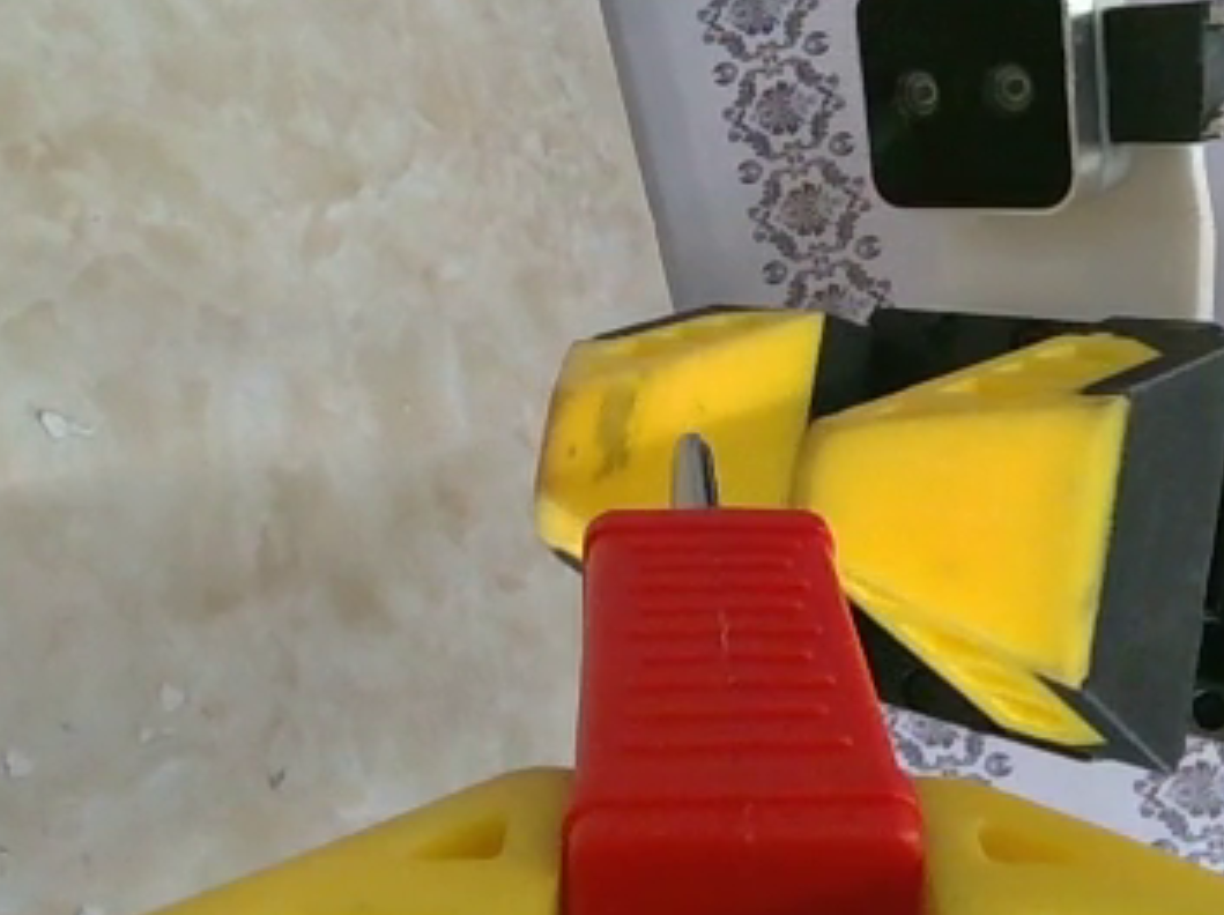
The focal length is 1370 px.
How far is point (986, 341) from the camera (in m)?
0.229
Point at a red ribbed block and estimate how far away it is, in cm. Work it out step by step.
Position in the image: (743, 840)
Edge pixels: (567, 834), (921, 843)
Size in the image = sqrt((921 - 567)^2 + (843 - 834)^2) = 354 px
Physical size ≈ 2.0 cm
Depth = focal length * physical size / size in the image = 1370 * 2.0 / 354 = 7.7 cm
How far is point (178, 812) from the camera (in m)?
0.328
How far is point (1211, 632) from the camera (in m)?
0.208
